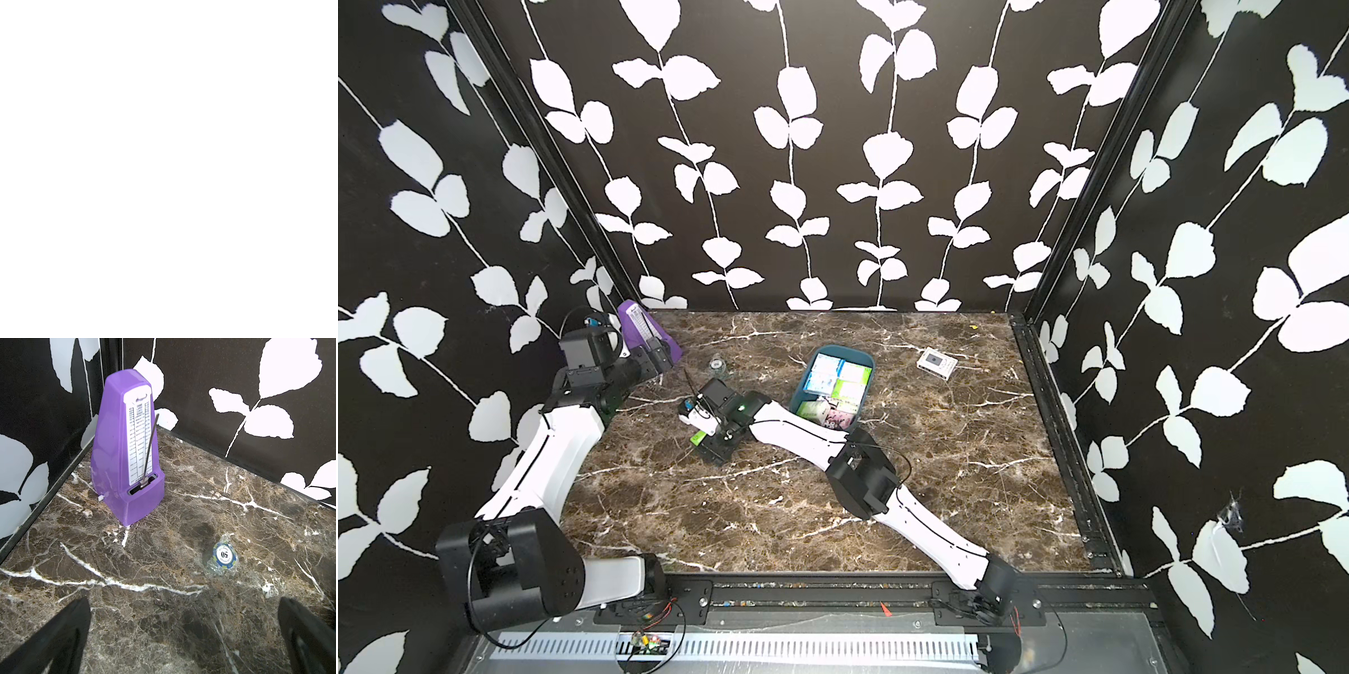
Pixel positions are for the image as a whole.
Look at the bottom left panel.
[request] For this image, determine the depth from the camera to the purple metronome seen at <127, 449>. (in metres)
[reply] Looks like 0.224 metres.
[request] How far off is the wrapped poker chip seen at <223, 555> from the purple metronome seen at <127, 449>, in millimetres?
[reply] approx 197 millimetres
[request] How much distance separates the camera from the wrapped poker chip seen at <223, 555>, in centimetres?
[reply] The depth is 28.9 centimetres.
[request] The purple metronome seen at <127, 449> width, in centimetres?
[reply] About 9.1 centimetres across.
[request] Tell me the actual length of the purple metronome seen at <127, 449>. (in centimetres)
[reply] Probably 20.2 centimetres.
